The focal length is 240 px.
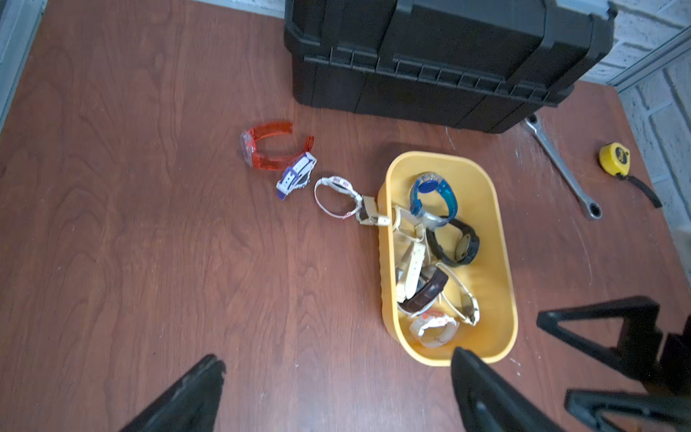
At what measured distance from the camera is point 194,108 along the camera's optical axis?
351mm

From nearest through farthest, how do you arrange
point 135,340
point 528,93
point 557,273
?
1. point 135,340
2. point 528,93
3. point 557,273

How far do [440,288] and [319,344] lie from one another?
0.543 ft

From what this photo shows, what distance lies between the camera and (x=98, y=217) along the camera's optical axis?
29.1cm

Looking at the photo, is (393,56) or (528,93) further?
(528,93)

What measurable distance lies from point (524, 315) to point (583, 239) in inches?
8.12

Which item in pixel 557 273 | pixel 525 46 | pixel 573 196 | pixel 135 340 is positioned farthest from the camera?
pixel 573 196

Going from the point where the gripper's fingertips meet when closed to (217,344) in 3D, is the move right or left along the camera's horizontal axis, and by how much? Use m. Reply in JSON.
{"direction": "left", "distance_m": 0.145}

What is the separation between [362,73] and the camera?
318 millimetres

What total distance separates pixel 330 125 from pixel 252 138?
0.420ft

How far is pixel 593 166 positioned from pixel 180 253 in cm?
76.6

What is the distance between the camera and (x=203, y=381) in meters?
0.08

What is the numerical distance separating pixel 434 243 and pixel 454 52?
0.23m

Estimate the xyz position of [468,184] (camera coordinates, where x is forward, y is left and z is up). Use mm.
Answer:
(372, -195, 51)

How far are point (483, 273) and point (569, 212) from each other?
261 millimetres

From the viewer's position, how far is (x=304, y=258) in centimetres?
32.9

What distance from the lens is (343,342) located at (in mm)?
311

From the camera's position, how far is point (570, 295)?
1.334 ft

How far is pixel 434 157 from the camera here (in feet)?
1.11

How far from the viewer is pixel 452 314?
34.4 centimetres

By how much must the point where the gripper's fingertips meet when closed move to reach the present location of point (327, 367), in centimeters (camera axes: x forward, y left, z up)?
(20.5, 1.8, -12.1)

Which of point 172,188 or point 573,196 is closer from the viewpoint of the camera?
point 172,188

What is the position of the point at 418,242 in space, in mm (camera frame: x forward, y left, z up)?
(332, -106, -29)

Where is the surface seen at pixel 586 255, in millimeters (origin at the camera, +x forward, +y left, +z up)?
(436, -443, -60)

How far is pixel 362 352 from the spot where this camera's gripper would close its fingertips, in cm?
24.6

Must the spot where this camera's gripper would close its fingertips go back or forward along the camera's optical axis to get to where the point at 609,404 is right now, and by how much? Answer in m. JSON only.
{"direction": "forward", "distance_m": 0.056}

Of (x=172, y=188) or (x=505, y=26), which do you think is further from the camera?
(x=172, y=188)
